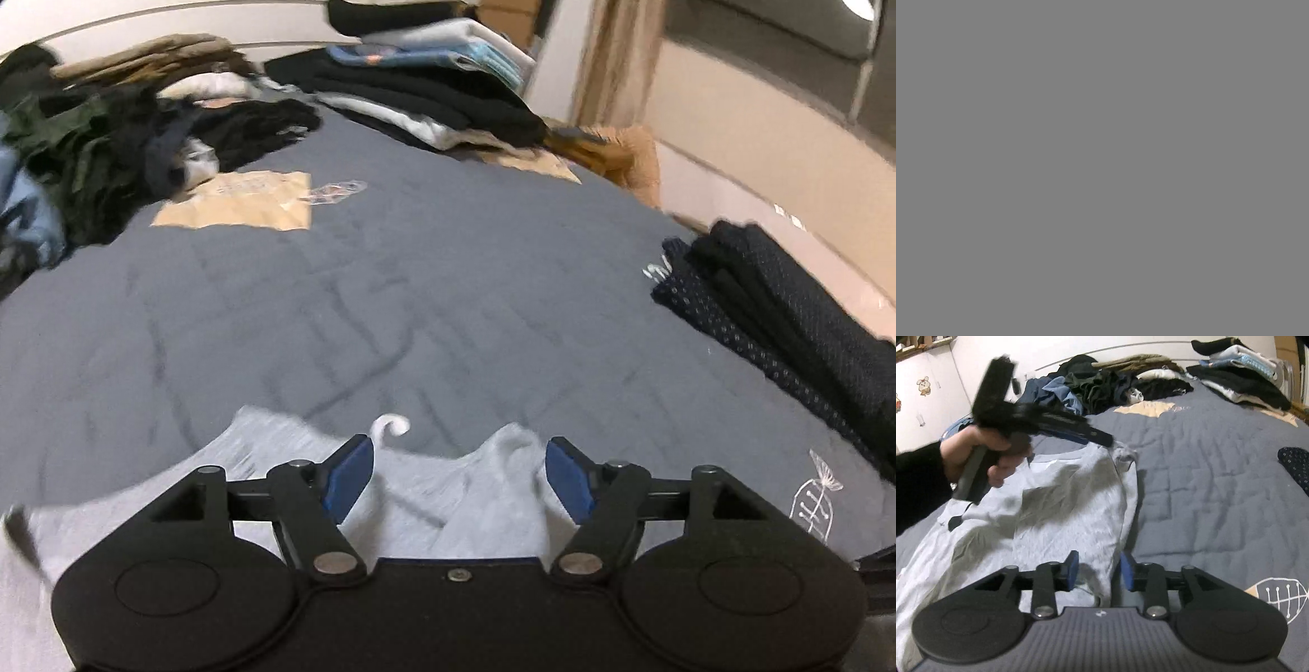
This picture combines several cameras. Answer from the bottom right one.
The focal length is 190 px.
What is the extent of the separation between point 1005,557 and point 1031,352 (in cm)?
193.0

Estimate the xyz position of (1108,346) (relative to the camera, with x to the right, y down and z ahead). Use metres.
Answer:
(0.065, -1.284, 1.113)

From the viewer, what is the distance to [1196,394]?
64.8 cm

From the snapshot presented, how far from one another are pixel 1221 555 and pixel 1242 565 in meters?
0.028

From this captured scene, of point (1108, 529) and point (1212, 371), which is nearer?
point (1108, 529)

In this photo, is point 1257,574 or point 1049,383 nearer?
point 1257,574

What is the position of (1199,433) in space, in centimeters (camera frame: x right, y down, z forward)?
(22.4, -17.1, 36.7)

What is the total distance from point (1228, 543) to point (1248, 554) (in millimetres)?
28

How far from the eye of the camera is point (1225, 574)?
0.153 metres

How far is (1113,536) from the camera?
0.177 meters

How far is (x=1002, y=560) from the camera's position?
222 mm

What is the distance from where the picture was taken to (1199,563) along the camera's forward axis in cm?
17.2

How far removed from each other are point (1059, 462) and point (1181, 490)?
0.246m

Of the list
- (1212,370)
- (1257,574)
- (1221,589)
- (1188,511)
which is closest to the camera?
(1221,589)

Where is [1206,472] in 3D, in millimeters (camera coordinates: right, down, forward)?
(167, -58, 267)

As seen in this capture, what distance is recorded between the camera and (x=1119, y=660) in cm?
3.7

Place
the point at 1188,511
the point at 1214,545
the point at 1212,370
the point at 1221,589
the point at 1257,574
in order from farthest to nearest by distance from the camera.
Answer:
the point at 1212,370, the point at 1188,511, the point at 1214,545, the point at 1257,574, the point at 1221,589

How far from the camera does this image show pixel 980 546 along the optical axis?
0.253m

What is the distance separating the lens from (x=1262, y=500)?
0.194 meters

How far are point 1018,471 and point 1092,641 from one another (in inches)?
17.08

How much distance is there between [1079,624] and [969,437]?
0.685ft

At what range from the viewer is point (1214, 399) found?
1.864 ft

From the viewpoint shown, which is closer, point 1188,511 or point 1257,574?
point 1257,574
